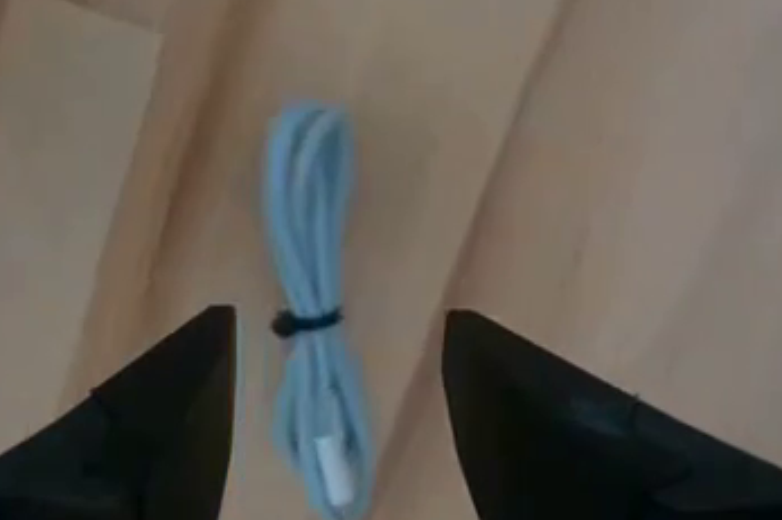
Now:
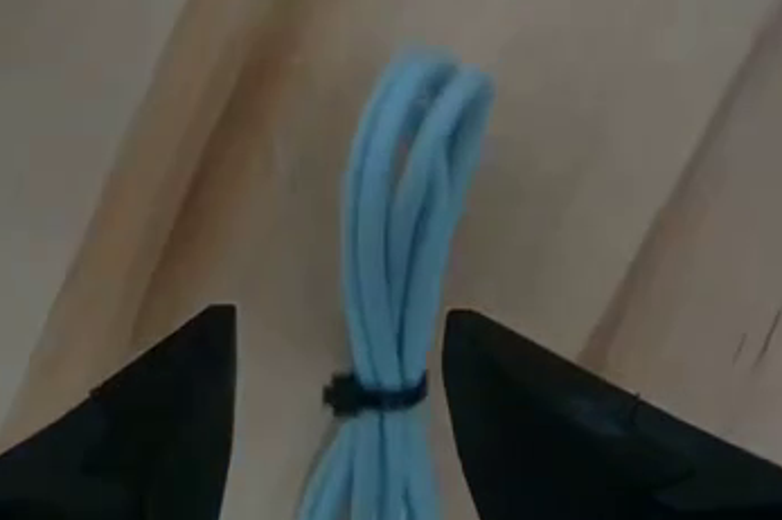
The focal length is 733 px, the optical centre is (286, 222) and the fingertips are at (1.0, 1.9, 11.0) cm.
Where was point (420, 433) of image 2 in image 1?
[339, 345]
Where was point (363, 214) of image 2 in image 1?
[274, 204]
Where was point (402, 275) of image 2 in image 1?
[306, 242]
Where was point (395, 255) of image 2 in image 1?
[302, 234]
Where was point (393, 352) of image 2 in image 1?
[311, 292]
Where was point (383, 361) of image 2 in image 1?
[306, 298]
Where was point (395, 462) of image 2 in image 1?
[323, 367]
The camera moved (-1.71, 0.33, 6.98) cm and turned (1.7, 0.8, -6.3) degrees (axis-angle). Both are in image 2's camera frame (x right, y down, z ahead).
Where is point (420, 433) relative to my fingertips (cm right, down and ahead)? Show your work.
In image 1: (339, 345)
Lens distortion: small
Without the rotation = (339, 345) rotated by (-1.7, -0.8, 6.3) degrees = (314, 372)
Disparity in x = 314 - 420 = -106 px
Pixels from centre = 314 - 286 = 28 px
Depth = (focal length * move right - pixels from centre * move ahead) / disparity = (733 * (-1.71) - 28 * 6.98) / (-106) = (-1253.43 - 195.44) / (-106) = -1448.87 / (-106) = 13.7 cm
Right of the camera = (x - centre x) * depth / focal length = (420 - 286) * 13.7 / 733 = 2.5 cm
Down from the camera = (y - centre y) * depth / focal length = (433 - 222) * 13.7 / 733 = 3.9 cm
Offset = (right, down, depth) - fingertips = (2.5, 3.9, 13.7) - (1.0, 1.9, 11.0) = (1.5, 2.0, 2.7) cm
If I closed now, would that point be between the fingertips? no
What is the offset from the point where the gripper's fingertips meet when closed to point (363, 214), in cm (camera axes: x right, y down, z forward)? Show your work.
In image 1: (274, 204)
Lens distortion: small
Without the rotation = (274, 204) rotated by (-1.7, -0.8, 6.3) degrees = (265, 224)
Disparity in x = 265 - 363 = -98 px
Pixels from centre = 265 - 286 = -21 px
Depth = (focal length * move right - pixels from centre * move ahead) / disparity = (733 * (-1.71) - (-21) * 6.98) / (-98) = (-1253.43 - (-146.58)) / (-98) = -1106.85 / (-98) = 11.3 cm
Right of the camera = (x - centre x) * depth / focal length = (363 - 286) * 11.3 / 733 = 1.2 cm
Down from the camera = (y - centre y) * depth / focal length = (214 - 222) * 11.3 / 733 = -0.1 cm
Offset = (right, down, depth) - fingertips = (1.2, -0.1, 11.3) - (1.0, 1.9, 11.0) = (0.2, -2.0, 0.3) cm
If I closed now, would that point be between the fingertips? no
